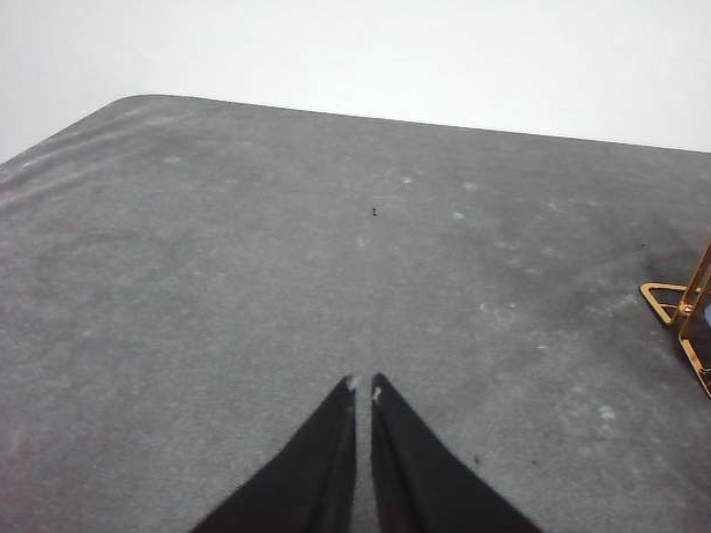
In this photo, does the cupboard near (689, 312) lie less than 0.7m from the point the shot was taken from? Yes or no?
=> Yes
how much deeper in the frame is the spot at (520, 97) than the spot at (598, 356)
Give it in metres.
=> Approximately 0.346m
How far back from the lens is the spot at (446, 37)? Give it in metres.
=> Approximately 0.645m
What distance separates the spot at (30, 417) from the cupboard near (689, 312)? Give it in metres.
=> Approximately 0.388m
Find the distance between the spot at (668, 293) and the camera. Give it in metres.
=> Approximately 0.393m
